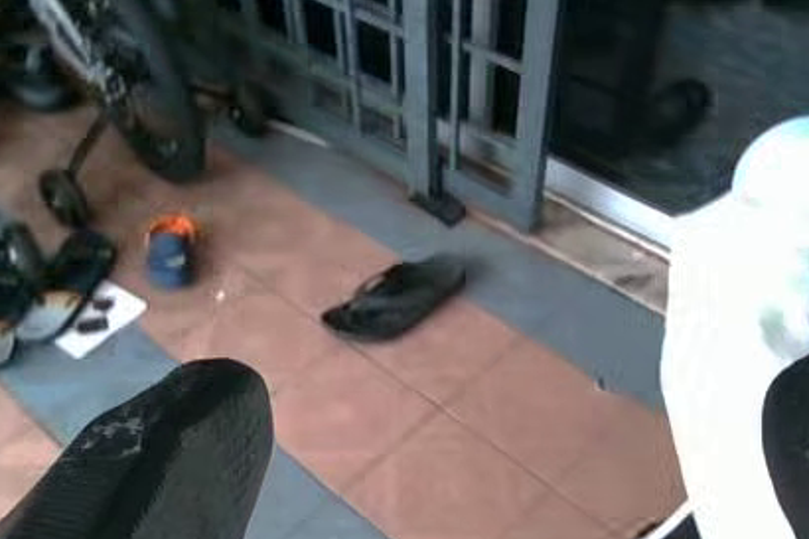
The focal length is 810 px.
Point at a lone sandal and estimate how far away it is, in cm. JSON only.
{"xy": [397, 299], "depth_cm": 118.3}
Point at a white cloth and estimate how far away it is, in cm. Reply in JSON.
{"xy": [731, 439], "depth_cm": 31.3}
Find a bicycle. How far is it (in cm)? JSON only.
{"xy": [70, 24], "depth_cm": 123.9}
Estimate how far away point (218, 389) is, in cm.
8.6
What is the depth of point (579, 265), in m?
1.284
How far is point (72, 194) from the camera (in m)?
1.256
